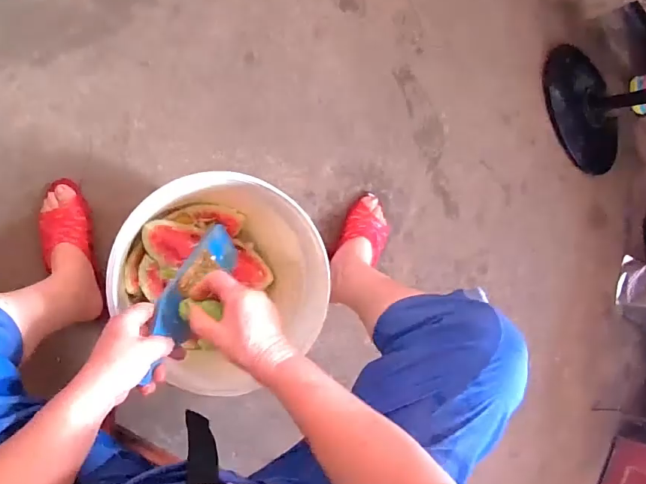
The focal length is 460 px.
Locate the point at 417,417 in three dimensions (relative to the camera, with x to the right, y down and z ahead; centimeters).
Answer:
(10.1, 17.2, 43.7)

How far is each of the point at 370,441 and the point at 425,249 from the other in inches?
25.19

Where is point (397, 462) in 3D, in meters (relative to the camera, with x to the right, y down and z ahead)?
(0.071, 0.184, 0.360)

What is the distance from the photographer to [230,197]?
740 mm

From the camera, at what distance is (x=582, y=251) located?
1311 millimetres

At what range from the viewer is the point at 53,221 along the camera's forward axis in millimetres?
616

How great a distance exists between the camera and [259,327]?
434 millimetres

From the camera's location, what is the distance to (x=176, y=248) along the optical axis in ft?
2.12

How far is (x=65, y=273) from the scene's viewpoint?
565 mm

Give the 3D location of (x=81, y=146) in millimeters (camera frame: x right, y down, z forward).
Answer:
(-390, -167, 681)

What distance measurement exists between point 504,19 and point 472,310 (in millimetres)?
994

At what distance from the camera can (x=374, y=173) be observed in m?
0.92

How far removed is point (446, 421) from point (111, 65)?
29.11 inches

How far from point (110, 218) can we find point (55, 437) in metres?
0.46

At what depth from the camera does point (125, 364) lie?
38.9 centimetres

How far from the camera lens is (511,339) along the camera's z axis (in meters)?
0.45
